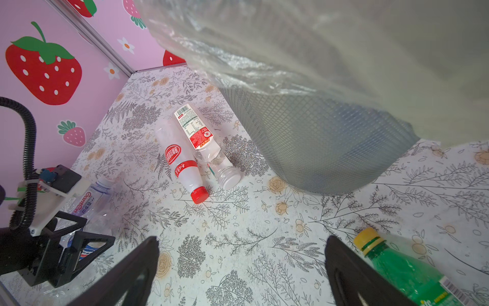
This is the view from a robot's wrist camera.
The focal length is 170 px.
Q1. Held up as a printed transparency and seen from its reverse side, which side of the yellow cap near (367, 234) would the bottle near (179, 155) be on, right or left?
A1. right

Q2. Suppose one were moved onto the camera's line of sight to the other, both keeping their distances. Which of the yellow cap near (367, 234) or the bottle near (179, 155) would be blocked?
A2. the bottle

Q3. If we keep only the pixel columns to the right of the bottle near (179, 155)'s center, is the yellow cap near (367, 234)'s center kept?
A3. yes

